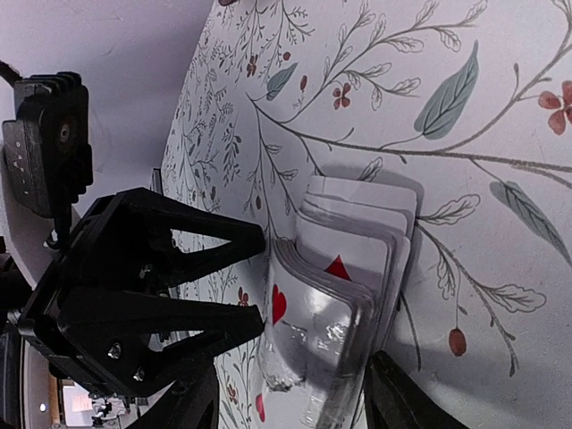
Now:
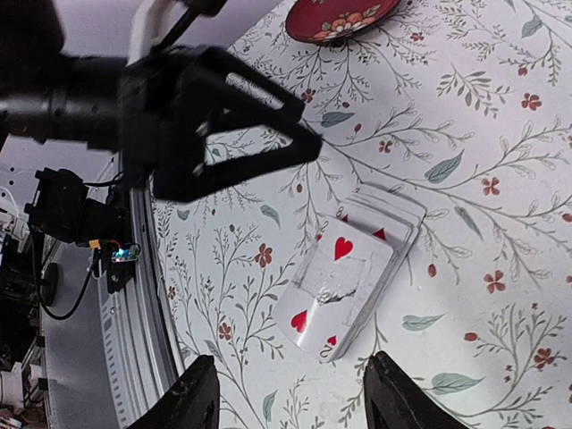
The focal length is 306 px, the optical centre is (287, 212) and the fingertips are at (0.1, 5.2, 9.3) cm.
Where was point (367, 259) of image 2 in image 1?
[309, 328]
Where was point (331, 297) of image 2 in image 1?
[277, 383]
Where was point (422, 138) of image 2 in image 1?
[394, 53]
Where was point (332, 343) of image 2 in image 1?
out of view
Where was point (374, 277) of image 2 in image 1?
[329, 359]
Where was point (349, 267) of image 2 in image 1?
[289, 340]
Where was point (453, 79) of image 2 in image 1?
out of view
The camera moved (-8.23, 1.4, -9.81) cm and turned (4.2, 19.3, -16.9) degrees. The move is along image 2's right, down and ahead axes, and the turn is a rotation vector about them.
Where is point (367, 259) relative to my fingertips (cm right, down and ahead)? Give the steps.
Same point in image 1: (309, 328)
Lens distortion: small
Corrected for the turn = (309, 328) rotated by (-4.2, -19.3, 16.9) degrees = (162, 347)
Shift in x = 162 - 367 = -205 px
Pixels from centre = 162 - 287 = -125 px
Depth = (focal length · move right - pixels from centre · move ahead) / shift = (306 · (-8.23) - (-125) · (-9.81)) / (-205) = (-2518.38 - 1226.25) / (-205) = -3744.63 / (-205) = 18.3 cm
Right of the camera = (x - centre x) · depth / focal length = (367 - 287) · 18.3 / 306 = 4.8 cm
Down from the camera = (y - centre y) · depth / focal length = (259 - 212) · 18.3 / 306 = 2.8 cm
Offset = (right, down, depth) - fingertips = (4.8, 2.8, 18.3) - (0.1, 5.2, 9.3) = (4.7, -2.4, 9.0) cm
Between the fingers? no
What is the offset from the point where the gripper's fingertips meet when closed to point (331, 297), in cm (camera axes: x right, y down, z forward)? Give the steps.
Same point in image 1: (277, 383)
Lens distortion: noticeable, but triangulation still works here
Corrected for the turn = (277, 383) rotated by (-4.2, -19.3, 16.9) degrees = (104, 405)
Shift in x = 104 - 331 = -227 px
Pixels from centre = 104 - 287 = -183 px
Depth = (focal length · move right - pixels from centre · move ahead) / shift = (306 · (-8.23) - (-183) · (-9.81)) / (-227) = (-2518.38 - 1795.23) / (-227) = -4313.61 / (-227) = 19.0 cm
Right of the camera = (x - centre x) · depth / focal length = (331 - 287) · 19.0 / 306 = 2.7 cm
Down from the camera = (y - centre y) · depth / focal length = (297 - 212) · 19.0 / 306 = 5.3 cm
Offset = (right, down, depth) - fingertips = (2.7, 5.3, 19.0) - (0.1, 5.2, 9.3) = (2.6, 0.1, 9.7) cm
Between the fingers? no
